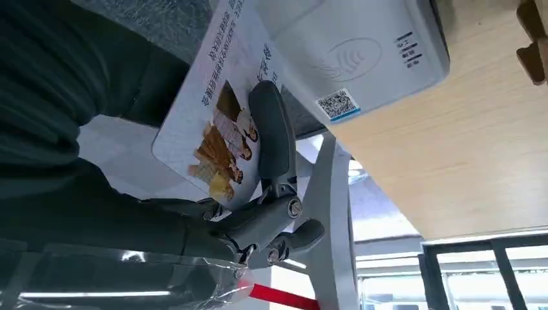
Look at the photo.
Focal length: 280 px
the surface at (454, 191)–the surface at (442, 137) distance: 13.7 centimetres.
the surface at (353, 59) → the surface at (463, 17) length: 6.9 centimetres.
depth at the surface at (454, 191): 35.1 centimetres.
depth reading for the surface at (442, 137): 25.4 centimetres.
the surface at (360, 60) depth from viewpoint: 15.0 centimetres.
closest between the surface at (463, 17) and the surface at (386, 233): The surface at (463, 17).
